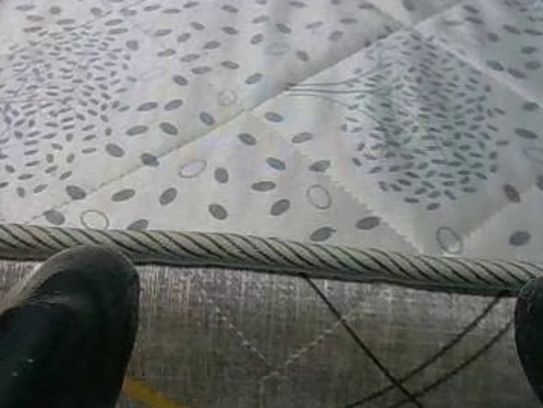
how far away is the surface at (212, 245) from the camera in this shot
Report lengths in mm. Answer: 207 mm
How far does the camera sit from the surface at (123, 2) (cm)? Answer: 31 cm
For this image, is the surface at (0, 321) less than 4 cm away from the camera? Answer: Nope
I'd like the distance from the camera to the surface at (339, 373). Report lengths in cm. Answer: 21 cm
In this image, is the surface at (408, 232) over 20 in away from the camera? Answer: Nope
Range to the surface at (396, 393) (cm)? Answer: 21 cm
